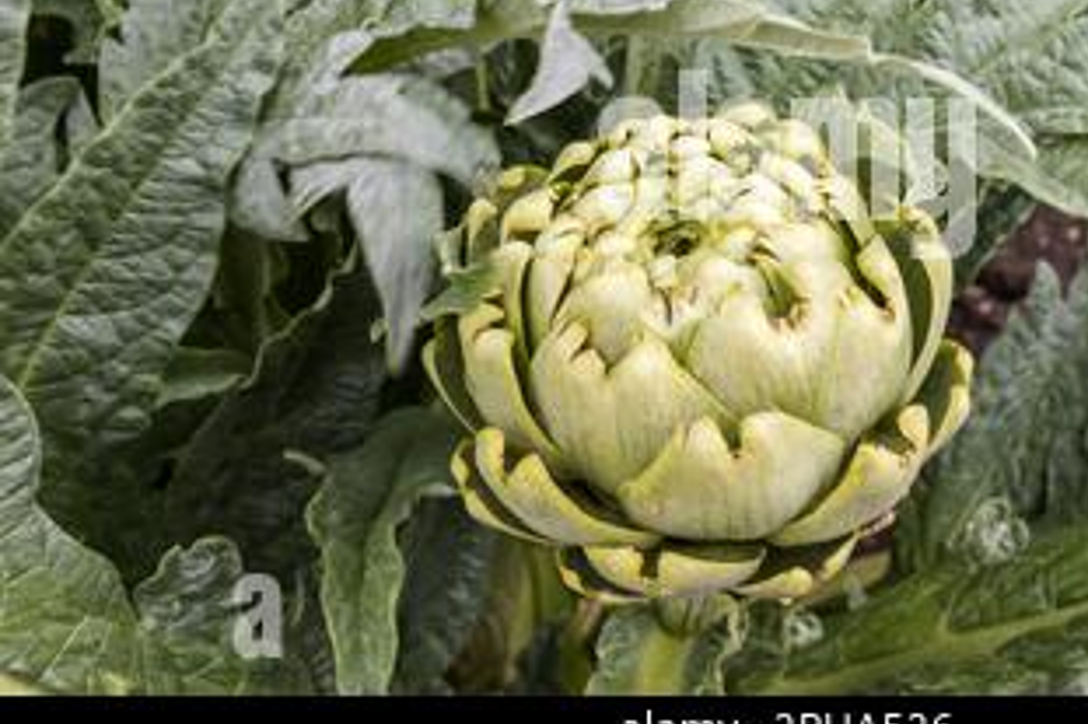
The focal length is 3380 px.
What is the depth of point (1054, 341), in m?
0.865
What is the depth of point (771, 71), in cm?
74.8
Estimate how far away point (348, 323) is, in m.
0.749
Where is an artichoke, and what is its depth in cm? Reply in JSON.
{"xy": [694, 358], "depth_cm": 64.5}
